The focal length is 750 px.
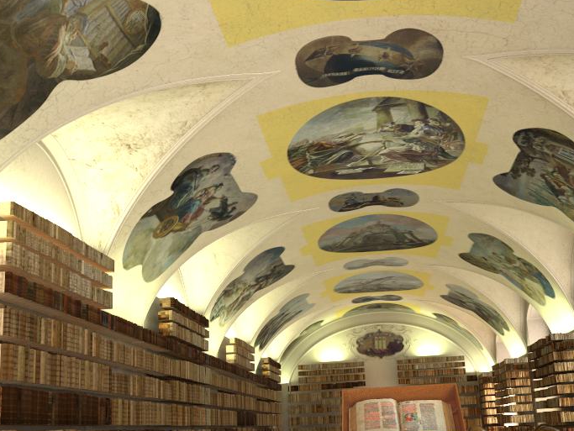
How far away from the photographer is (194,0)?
396 inches

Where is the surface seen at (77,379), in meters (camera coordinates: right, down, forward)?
(-3.31, 2.60, 11.85)

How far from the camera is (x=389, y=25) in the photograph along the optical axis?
11471 millimetres

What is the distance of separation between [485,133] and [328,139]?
319 cm

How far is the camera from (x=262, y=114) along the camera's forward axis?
13.8 meters

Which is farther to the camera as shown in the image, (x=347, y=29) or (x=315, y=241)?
(x=315, y=241)

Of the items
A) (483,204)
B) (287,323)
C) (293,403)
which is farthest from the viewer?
(293,403)

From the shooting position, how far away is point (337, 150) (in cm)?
1631

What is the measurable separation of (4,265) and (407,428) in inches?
231

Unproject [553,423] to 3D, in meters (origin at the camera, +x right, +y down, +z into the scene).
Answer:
(9.41, 7.35, 25.48)

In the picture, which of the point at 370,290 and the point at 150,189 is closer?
the point at 150,189

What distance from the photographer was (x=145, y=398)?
627 inches

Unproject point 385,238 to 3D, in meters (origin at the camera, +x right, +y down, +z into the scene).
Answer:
(3.18, 0.74, 23.98)

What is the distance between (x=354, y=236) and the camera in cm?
2352

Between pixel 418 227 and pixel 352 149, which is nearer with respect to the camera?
pixel 352 149

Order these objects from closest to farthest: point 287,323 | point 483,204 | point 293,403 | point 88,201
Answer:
point 88,201 < point 483,204 < point 287,323 < point 293,403

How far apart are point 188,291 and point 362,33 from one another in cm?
1192

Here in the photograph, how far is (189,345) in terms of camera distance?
19722 mm

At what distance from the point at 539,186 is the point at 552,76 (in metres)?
4.49

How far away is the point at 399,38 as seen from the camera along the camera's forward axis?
11.8 metres

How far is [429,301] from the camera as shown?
112 ft

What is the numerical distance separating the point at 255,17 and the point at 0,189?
4.54m

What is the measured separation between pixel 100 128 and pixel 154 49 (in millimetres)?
2732
